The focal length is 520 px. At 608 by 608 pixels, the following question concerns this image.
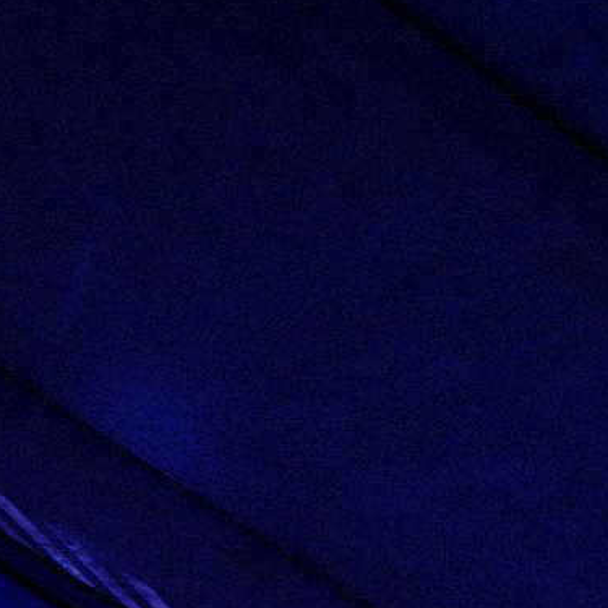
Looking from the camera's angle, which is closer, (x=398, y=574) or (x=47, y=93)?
(x=47, y=93)

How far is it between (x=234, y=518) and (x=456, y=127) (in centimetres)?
178

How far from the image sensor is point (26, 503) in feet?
6.95

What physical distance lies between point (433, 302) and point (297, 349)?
1.18 feet

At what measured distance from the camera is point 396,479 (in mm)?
1521

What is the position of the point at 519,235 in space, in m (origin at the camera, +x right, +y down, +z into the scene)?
(0.34, -0.11, 0.91)

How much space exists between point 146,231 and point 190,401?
65 cm

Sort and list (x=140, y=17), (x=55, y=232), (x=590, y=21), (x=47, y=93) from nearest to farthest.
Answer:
1. (x=590, y=21)
2. (x=140, y=17)
3. (x=47, y=93)
4. (x=55, y=232)

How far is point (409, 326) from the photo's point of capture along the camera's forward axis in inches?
43.8

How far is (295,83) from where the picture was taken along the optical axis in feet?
2.70

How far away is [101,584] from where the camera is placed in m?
2.67

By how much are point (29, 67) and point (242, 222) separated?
514 mm

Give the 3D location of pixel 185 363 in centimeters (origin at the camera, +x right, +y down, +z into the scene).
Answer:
(-35, 17, 146)

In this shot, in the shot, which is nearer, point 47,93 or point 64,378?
point 47,93

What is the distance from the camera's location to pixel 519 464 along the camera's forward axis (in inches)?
51.6

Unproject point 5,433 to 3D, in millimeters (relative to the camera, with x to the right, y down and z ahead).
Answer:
(-1245, 541, 2006)

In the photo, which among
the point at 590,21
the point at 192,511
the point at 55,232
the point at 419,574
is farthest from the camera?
the point at 192,511

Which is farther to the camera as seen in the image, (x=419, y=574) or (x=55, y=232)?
(x=419, y=574)

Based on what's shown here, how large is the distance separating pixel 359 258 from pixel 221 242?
29cm

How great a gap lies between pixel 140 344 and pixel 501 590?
53.8 inches

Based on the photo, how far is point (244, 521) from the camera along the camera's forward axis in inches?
82.0

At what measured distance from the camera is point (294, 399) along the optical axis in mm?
1413

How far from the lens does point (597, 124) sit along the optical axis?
2.38ft
